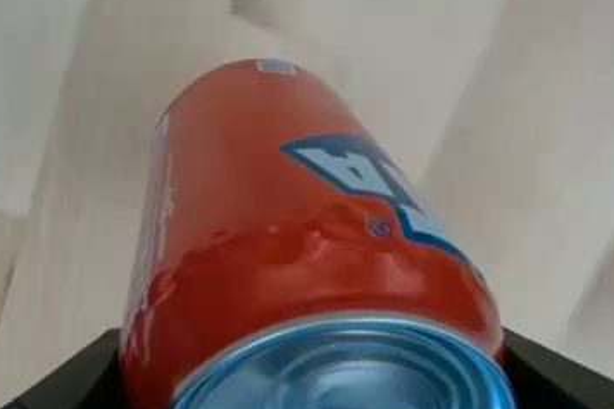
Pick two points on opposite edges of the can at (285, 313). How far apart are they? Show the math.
Physical size ≈ 5.3 cm
Endpoints: (120, 349), (476, 272)
Apparent size = sqrt((476 - 120)^2 + (349 - 272)^2) = 364 px
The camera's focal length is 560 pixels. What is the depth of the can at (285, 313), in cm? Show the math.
Distance from the camera = focal length * physical size / apparent size = 560 * 5.3 / 364 = 8.2 cm
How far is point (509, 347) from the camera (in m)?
0.096
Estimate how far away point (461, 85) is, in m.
0.218
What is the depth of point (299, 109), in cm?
12.2
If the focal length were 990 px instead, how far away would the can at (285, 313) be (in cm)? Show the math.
Distance from the camera = focal length * physical size / apparent size = 990 * 5.3 / 364 = 14.4 cm
